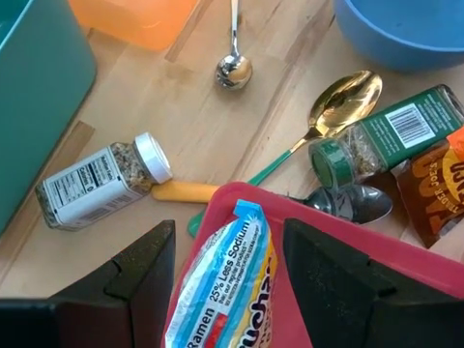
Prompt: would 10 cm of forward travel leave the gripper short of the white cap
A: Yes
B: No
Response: A

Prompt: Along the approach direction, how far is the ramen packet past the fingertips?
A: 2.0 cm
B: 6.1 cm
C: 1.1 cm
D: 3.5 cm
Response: D

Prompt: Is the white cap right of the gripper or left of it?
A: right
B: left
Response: B

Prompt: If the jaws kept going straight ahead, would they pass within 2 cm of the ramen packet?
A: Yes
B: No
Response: B

